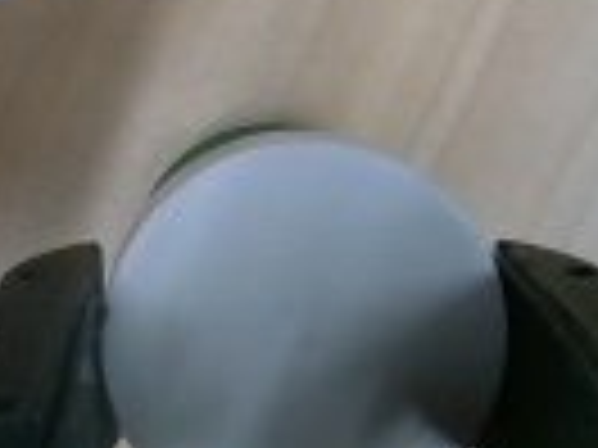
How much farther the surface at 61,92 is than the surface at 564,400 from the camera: 0.07 m.
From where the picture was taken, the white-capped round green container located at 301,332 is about 0.09 m away.
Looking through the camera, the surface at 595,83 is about 0.16 m away.
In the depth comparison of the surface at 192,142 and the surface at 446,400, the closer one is the surface at 446,400.
